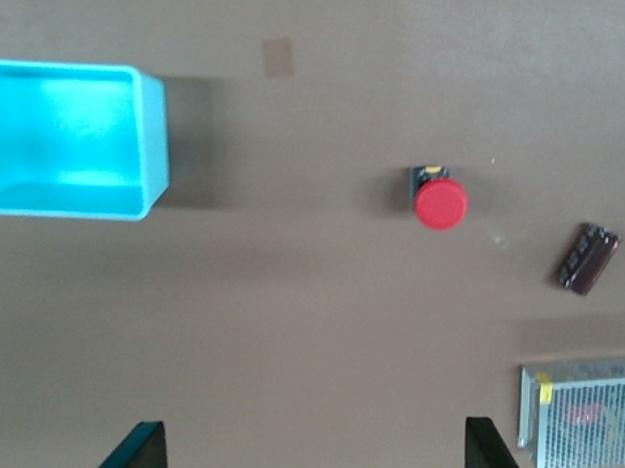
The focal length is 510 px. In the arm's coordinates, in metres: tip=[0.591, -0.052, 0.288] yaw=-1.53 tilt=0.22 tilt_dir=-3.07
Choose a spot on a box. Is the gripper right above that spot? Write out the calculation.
Box: at (46, 140)
Spot straight below the gripper: (335, 209)
Gap right in the image ≈ -0.241 m
Gap up in the image ≈ 0.067 m
Image right, in the arm's axes = (cos(yaw), sin(yaw)) = (cos(-1.53), sin(-1.53)) = (0.041, -0.999)
Image up, in the arm's axes = (-sin(yaw), cos(yaw)) = (0.999, 0.041)
Move = gap right · image right + gap up · image up = -0.241 · (0.041, -0.999) + 0.067 · (0.999, 0.041) = (0.057, 0.244) m
Goal = tip + move = (0.591, -0.052) + (0.057, 0.244) = (0.648, 0.192) m
Distance to move = √(0.057² + 0.244²) = 0.251 m
Lined up (within 0.02 m)? 0.251 ≥ 0.02, so no
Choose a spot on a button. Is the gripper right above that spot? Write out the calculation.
Button: at (438, 200)
Spot straight below the gripper: (335, 209)
Gap right in the image ≈ 0.076 m
Gap up in the image ≈ 0.024 m
Image right, in the arm's axes = (cos(yaw), sin(yaw)) = (cos(-1.53), sin(-1.53)) = (0.041, -0.999)
Image up, in the arm's axes = (-sin(yaw), cos(yaw)) = (0.999, 0.041)
Move = gap right · image right + gap up · image up = 0.076 · (0.041, -0.999) + 0.024 · (0.999, 0.041) = (0.027, -0.075) m
Goal = tip + move = (0.591, -0.052) + (0.027, -0.075) = (0.618, -0.127) m
Distance to move = √(0.027² + (-0.075)²) = 0.080 m
Lined up (within 0.02 m)? 0.080 ≥ 0.02, so no
